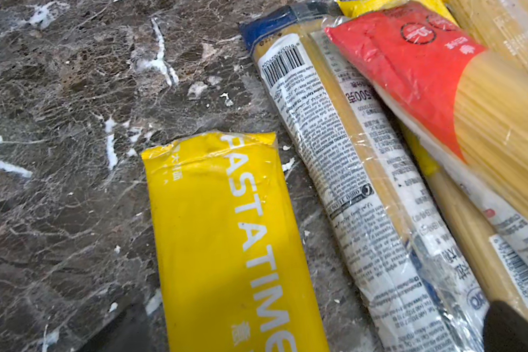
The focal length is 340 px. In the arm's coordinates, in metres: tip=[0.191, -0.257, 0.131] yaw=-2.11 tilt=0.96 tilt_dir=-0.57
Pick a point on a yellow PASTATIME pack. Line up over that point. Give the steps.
Yellow PASTATIME pack: pixel (244, 326)
Where the gripper would land: (303, 322)
Error right in the picture: about -0.031 m
Error up in the picture: about -0.001 m
Picture right, in the arm's axes = (cos(yaw), sin(yaw)) = (cos(-2.11), sin(-2.11)) = (-0.513, -0.858)
Picture up, in the arm's axes = (-sin(yaw), cos(yaw)) = (0.858, -0.513)
Move = error right * picture right + error up * picture up = -0.031 * (-0.513, -0.858) + (-0.001) * (0.858, -0.513) = (0.015, 0.027) m
Target = tip + move = (0.191, -0.257) + (0.015, 0.027) = (0.206, -0.230) m
Distance to move = sqrt(0.015^2 + 0.027^2) = 0.031 m
Lined up already (within 0.02 m)? 0.031 >= 0.02, so no
